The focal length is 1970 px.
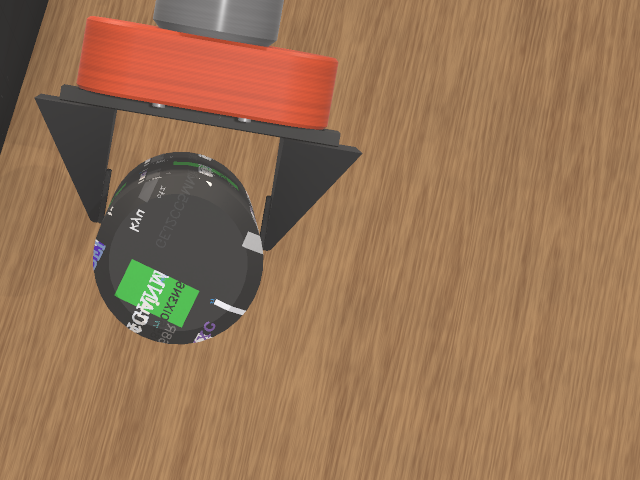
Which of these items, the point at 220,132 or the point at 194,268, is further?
the point at 220,132

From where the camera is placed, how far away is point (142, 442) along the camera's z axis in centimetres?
182.4

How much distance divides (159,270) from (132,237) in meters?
0.02

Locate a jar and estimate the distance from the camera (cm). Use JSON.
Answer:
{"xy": [179, 249], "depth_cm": 72.0}

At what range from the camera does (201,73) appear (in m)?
0.76

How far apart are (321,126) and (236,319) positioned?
94 millimetres

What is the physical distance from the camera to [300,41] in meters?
2.00

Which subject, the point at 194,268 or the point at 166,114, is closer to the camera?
the point at 194,268

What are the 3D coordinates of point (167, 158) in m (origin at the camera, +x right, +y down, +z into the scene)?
(-0.063, -0.033, 0.807)

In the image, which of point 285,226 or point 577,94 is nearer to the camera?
point 285,226

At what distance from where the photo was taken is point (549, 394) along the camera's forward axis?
1.81 meters

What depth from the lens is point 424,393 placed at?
1819 mm

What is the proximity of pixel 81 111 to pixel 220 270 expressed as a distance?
9.4cm

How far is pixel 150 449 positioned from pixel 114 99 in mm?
1075

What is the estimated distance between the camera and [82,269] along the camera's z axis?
1910 mm

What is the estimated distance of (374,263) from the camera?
1.88m

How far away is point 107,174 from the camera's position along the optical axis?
783 mm

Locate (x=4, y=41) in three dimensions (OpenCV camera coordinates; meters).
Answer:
(-0.311, -0.196, 1.940)
